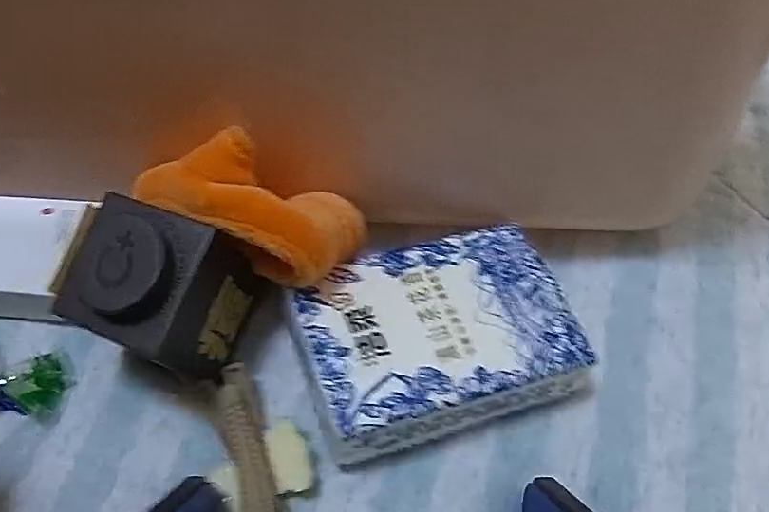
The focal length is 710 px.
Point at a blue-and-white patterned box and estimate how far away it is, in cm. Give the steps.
Location: (438, 328)
Endpoints: (411, 246), (470, 430)
Span in the image = sqrt((470 - 411)^2 + (430 - 246)^2) = 193 px
Actual span ≈ 4.7 cm
Depth = focal length * actual span / span in the image = 710 * 4.7 / 193 = 17.3 cm
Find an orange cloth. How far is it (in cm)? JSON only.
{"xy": [258, 213], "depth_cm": 15.2}
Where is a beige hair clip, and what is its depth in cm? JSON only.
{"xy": [258, 478], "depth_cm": 15.7}
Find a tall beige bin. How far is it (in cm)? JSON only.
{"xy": [303, 44], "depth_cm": 14.1}
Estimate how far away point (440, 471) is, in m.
0.16
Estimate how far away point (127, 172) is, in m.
0.18
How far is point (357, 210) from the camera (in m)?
0.17
